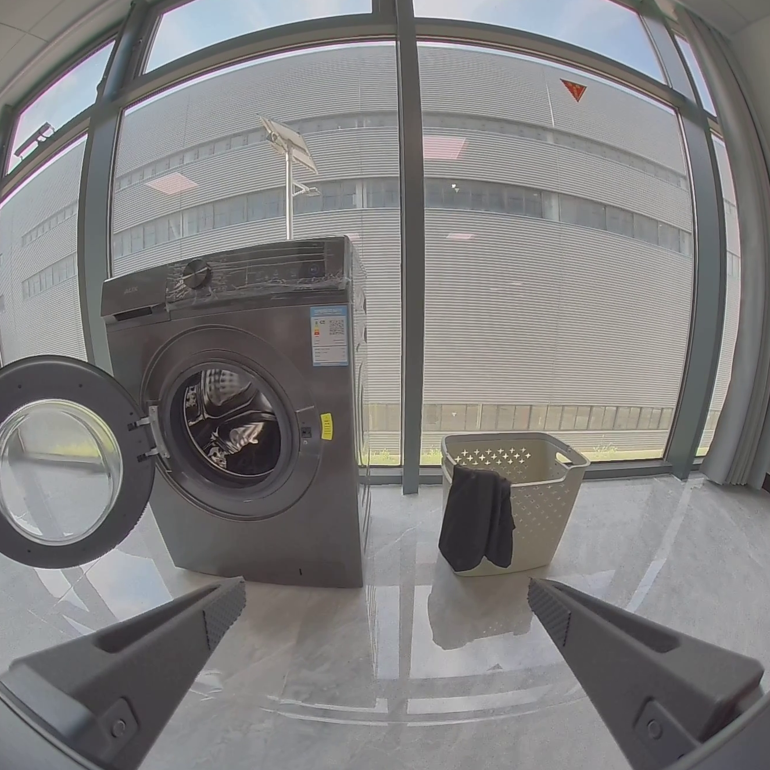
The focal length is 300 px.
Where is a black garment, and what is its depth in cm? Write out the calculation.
Position in the image: (474, 515)
Edge pixels: (443, 516), (514, 522)
Size in pixels = sqrt((514 - 443)^2 + (522 - 516)^2) = 71 px
True size: about 17.2 cm
Depth = focal length * true size / size in pixels = 300 * 17.2 / 71 = 72.7 cm
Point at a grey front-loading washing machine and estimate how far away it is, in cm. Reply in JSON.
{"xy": [243, 407], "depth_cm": 69.1}
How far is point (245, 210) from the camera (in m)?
1.015
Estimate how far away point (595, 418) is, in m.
1.244
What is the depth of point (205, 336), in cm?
54.3
